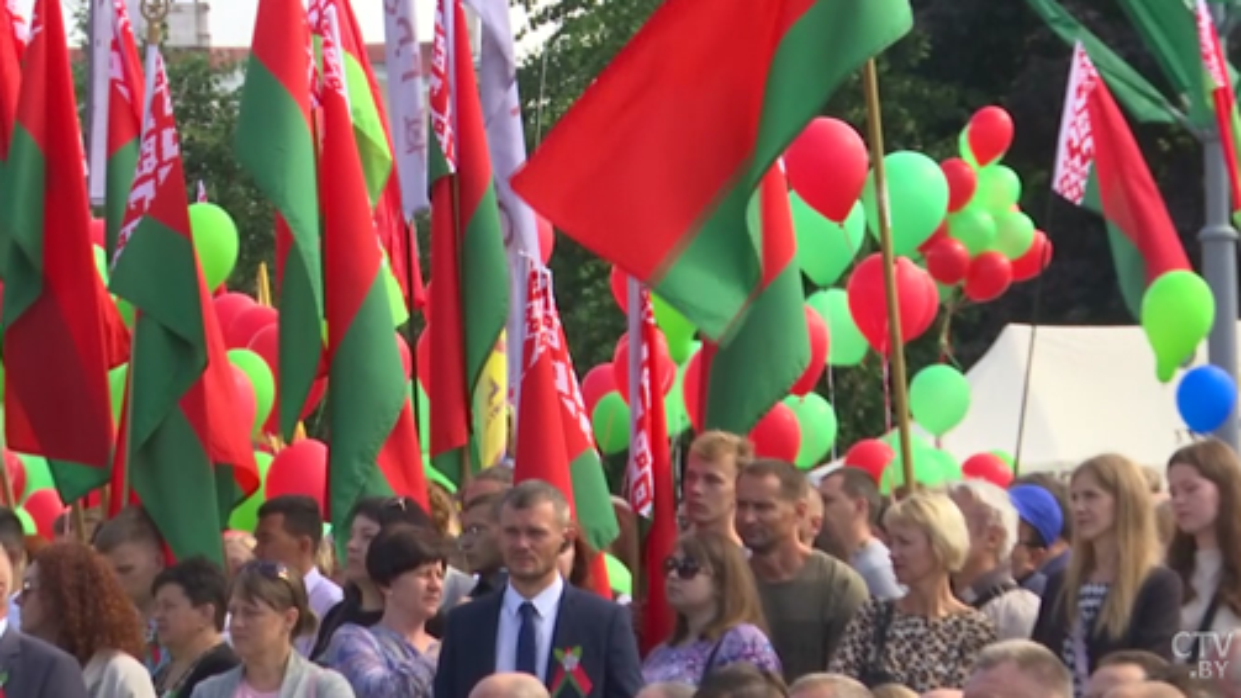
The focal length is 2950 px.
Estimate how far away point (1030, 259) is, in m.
21.250
